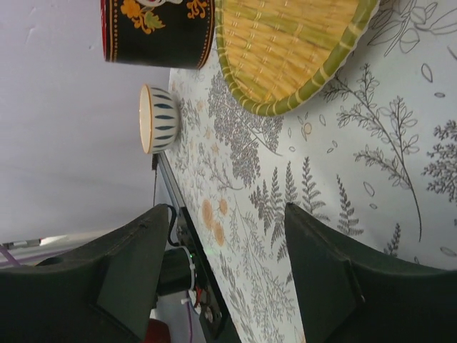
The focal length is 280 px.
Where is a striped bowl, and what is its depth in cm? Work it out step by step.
Position in the image: (159, 112)
Edges: (159, 88), (159, 151)
Apparent span = 151 − 88 = 63 px
Actual span ≈ 9.6 cm
Depth = focal length × actual span ÷ apparent span = 280 × 9.6 ÷ 63 = 42.7 cm
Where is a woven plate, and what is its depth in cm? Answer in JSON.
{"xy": [281, 48], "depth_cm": 18.8}
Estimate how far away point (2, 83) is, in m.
0.448
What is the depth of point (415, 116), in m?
0.123
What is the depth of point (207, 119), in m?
0.347
